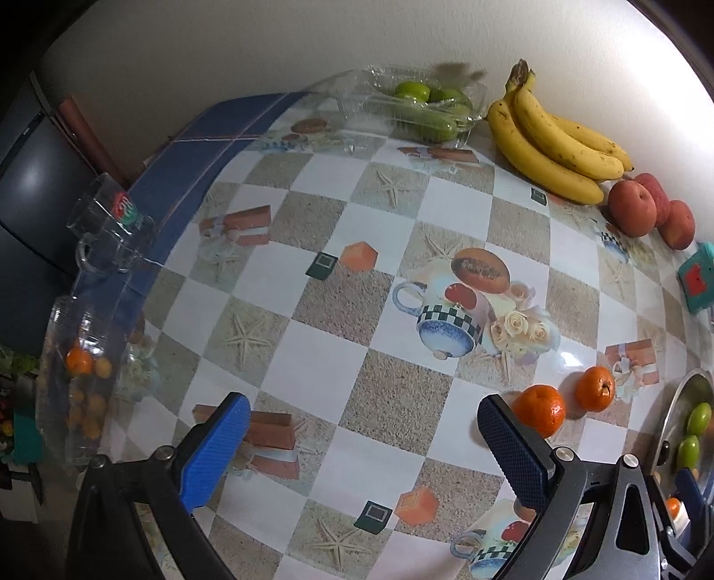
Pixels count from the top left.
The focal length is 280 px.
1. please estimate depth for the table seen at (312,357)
0.203 m
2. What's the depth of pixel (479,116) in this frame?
0.228 m
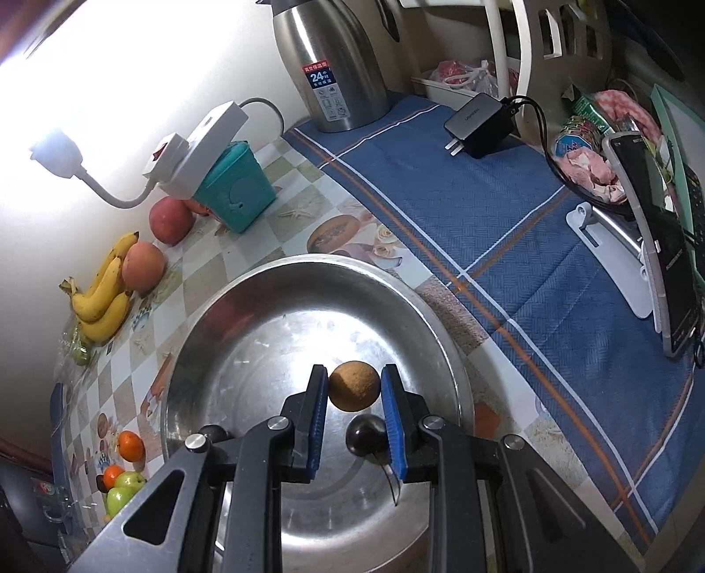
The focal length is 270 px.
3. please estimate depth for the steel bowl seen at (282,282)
0.205 m
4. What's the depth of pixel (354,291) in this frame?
0.185 m
